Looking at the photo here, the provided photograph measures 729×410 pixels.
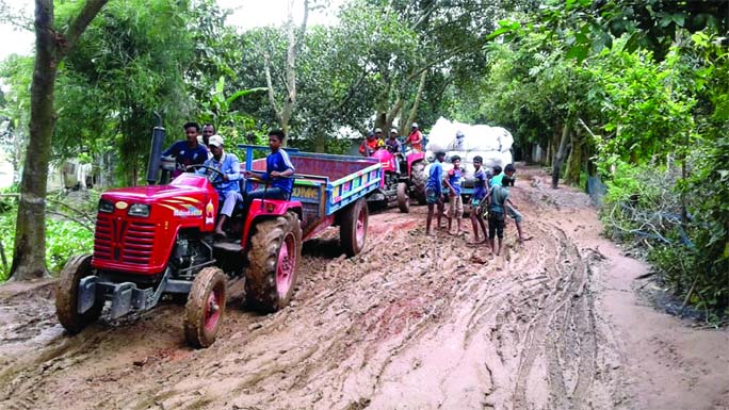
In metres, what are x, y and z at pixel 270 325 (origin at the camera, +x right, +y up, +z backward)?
(-0.93, -1.18, -5.59)

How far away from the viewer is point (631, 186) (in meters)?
10.2

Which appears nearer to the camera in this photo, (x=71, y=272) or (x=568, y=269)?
(x=71, y=272)

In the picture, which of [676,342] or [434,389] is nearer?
[434,389]

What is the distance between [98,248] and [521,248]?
6.77m

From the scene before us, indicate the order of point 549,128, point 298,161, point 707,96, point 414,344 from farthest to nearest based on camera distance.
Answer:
point 549,128 > point 298,161 > point 707,96 > point 414,344

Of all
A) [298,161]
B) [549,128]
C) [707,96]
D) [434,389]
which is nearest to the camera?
[434,389]

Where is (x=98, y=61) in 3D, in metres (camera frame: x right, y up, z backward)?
(-3.71, 2.01, -7.95)

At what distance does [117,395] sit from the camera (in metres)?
4.09

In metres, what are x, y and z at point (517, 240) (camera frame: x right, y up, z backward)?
(2.71, -0.62, -10.09)

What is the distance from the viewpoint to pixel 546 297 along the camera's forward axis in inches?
270

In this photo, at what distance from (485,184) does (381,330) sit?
486cm

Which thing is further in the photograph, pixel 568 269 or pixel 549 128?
pixel 549 128

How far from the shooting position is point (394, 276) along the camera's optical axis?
7543 millimetres

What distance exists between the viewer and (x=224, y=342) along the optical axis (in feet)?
16.8

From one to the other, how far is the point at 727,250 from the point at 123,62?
7.68 meters

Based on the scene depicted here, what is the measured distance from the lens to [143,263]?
4816mm

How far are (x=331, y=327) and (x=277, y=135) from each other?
222 cm

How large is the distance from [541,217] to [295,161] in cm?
633

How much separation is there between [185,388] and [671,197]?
771 cm

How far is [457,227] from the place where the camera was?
424 inches

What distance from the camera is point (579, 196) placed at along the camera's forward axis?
661 inches

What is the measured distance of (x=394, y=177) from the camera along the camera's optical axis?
43.1 ft
